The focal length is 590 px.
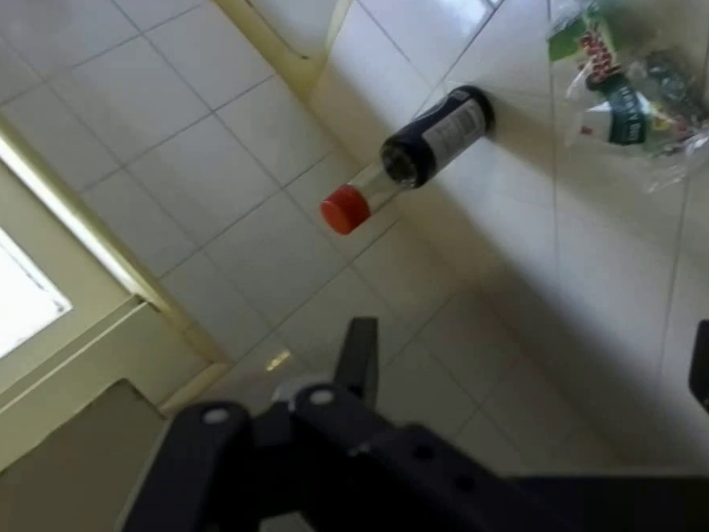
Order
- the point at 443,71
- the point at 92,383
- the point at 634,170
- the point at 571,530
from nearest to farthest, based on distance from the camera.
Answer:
1. the point at 571,530
2. the point at 634,170
3. the point at 443,71
4. the point at 92,383

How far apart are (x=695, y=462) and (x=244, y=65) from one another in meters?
0.625

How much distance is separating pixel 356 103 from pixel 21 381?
0.396 meters

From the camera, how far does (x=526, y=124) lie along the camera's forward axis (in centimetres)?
44.6

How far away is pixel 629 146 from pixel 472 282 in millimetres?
293

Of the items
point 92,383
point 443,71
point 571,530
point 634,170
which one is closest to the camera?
point 571,530

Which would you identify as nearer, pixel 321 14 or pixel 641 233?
pixel 641 233

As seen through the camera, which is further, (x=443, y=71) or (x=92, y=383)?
(x=92, y=383)

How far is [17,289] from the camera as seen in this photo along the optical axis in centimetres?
58.7

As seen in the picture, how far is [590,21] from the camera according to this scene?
0.351m

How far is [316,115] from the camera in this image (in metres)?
0.657

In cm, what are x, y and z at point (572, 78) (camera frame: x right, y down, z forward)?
(15.0, -13.0, 39.2)

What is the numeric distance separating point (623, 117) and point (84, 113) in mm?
498

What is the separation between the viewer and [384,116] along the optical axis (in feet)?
1.852

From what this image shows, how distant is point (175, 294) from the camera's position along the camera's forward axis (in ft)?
1.911

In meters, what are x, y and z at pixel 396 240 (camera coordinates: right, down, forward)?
(0.048, -0.029, 0.668)

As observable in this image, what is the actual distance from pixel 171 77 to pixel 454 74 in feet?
1.055

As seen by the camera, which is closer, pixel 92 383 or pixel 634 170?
pixel 634 170

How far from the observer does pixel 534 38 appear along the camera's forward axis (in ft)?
1.295

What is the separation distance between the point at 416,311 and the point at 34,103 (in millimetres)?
425

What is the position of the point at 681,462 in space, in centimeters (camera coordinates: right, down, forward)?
(32.8, 19.8, 55.3)

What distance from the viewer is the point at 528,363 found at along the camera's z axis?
2.175 ft

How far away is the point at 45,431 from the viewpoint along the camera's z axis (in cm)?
54.1
